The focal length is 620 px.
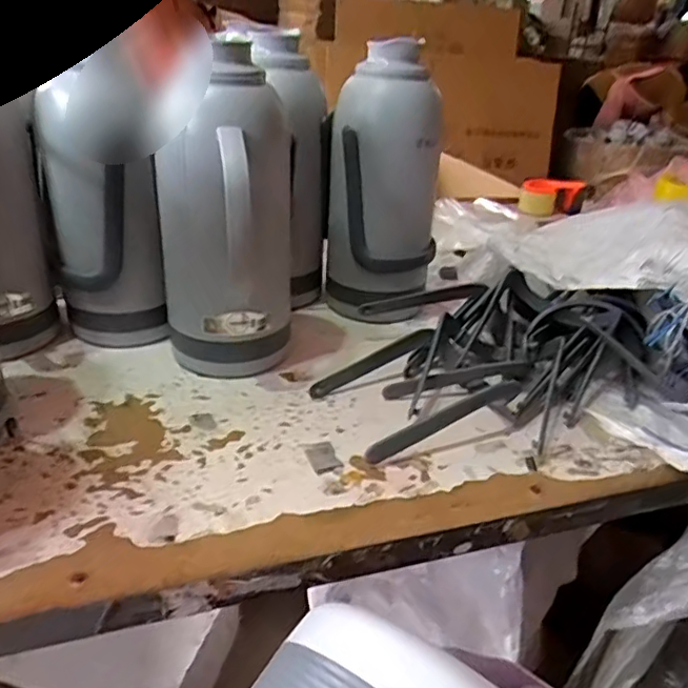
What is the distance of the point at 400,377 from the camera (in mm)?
807

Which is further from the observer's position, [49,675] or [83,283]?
[49,675]

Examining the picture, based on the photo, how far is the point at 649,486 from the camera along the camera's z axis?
67.8 cm

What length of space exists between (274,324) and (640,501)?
0.472m

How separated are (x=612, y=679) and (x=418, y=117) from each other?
0.728 m

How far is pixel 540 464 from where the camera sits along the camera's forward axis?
2.209ft

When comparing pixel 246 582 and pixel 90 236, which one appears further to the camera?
pixel 90 236

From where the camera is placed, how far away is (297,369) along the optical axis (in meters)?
0.817

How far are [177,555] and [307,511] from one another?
12.6 centimetres

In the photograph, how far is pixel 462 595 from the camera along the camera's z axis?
822 mm

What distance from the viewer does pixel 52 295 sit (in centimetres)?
83.8

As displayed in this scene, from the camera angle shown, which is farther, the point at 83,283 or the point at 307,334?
the point at 307,334

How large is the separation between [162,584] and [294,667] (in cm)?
32.1

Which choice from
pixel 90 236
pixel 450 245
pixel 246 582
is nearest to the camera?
pixel 246 582

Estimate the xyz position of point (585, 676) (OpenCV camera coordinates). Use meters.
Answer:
(0.280, 0.386, 0.715)

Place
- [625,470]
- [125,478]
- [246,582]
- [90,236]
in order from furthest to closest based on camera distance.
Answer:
[90,236] > [625,470] > [125,478] > [246,582]

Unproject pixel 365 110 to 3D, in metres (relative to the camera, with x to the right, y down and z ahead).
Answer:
(0.029, -0.313, 0.829)

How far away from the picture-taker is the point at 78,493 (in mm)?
588

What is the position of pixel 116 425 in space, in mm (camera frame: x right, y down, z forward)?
(-254, 91, 688)

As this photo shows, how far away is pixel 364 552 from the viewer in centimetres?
56.6

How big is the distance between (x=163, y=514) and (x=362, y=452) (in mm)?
212

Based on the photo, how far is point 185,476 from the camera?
2.049 ft

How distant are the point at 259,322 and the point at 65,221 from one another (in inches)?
10.55
